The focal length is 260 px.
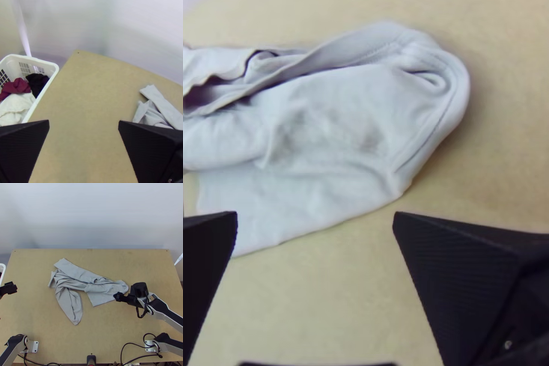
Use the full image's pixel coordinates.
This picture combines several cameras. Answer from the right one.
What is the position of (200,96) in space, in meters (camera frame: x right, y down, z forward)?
(-0.159, -0.082, 0.202)

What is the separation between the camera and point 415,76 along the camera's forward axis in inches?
5.70

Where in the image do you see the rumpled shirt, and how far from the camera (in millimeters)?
(328, 124), 158 millimeters

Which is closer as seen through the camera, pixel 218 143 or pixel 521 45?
pixel 521 45

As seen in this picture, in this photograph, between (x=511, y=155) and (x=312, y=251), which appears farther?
(x=312, y=251)

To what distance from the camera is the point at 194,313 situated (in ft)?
0.20

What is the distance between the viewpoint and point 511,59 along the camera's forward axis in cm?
13.8

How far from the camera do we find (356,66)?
0.15 m

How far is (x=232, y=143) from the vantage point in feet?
0.59

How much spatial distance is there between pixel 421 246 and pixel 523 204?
81 mm

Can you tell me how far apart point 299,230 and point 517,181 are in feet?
0.49

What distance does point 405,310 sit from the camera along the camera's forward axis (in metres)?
0.15

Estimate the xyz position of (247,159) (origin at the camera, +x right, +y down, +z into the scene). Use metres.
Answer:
(-0.092, -0.017, 0.184)

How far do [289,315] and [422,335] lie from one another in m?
0.10

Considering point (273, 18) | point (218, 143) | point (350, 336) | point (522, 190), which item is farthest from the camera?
point (273, 18)

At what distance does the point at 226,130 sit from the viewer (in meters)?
0.18

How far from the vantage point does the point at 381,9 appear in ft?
0.59

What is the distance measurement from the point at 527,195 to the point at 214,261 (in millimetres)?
157
